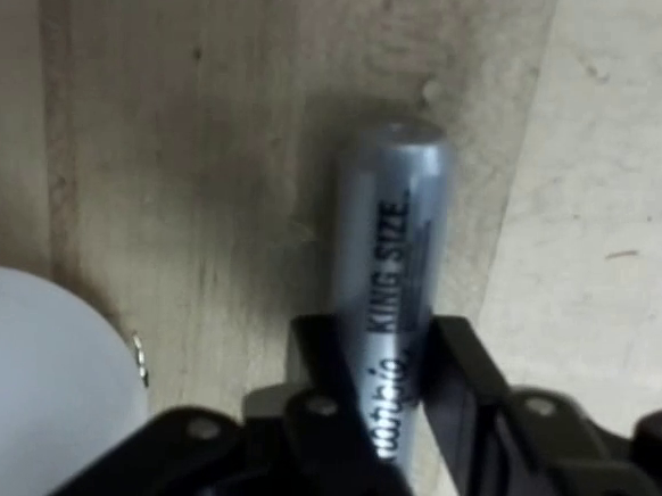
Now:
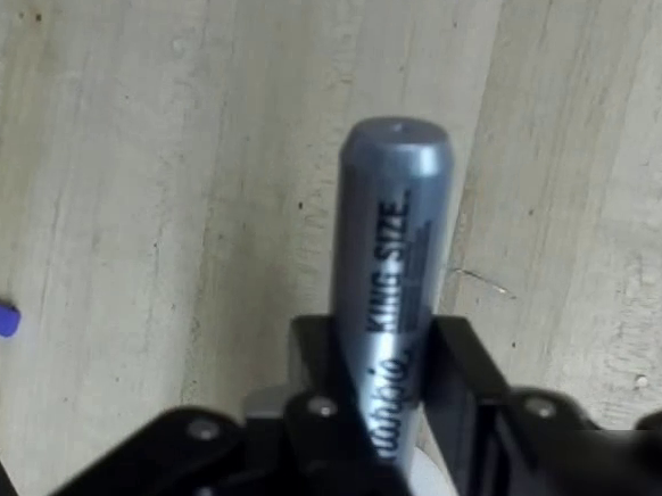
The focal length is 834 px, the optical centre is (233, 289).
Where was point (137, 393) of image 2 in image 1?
out of view
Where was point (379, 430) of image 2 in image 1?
moved
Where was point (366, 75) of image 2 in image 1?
out of view
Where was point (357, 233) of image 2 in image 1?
moved
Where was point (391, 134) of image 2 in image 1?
moved
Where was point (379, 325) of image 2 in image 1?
moved
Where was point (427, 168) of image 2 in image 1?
moved
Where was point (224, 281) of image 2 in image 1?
out of view
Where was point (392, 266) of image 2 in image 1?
moved
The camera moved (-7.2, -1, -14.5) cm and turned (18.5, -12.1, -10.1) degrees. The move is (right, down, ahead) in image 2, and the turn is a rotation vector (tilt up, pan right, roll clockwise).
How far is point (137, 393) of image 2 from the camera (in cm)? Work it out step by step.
Match in image 1: out of view, so can't triangulate
Depth by eye ≈ 34.4 cm
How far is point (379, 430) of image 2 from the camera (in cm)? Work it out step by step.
Match in image 1: it moved, so can't triangulate
Depth by eye ≈ 16.7 cm
